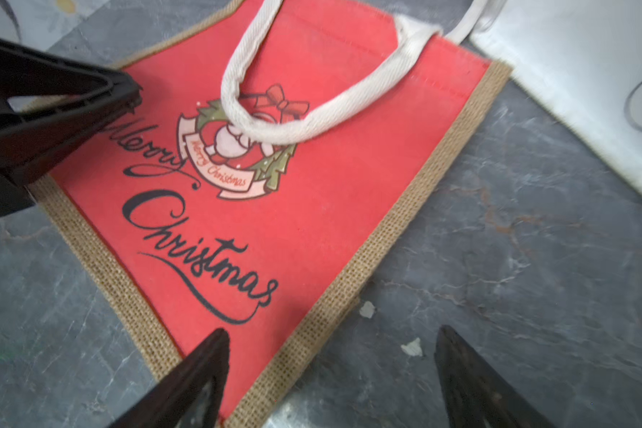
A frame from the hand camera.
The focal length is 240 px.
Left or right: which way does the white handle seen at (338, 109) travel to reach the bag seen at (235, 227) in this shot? Left.
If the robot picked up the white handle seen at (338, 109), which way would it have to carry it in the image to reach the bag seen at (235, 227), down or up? Down.
